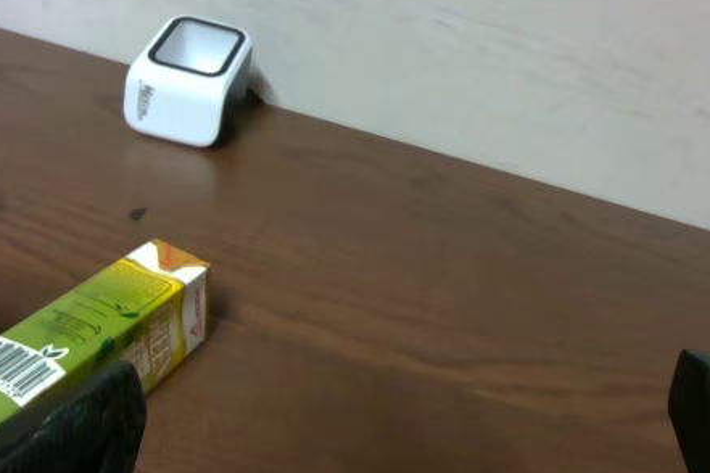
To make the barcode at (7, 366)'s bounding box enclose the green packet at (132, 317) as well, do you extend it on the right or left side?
right
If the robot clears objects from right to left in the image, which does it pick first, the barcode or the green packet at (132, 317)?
the green packet
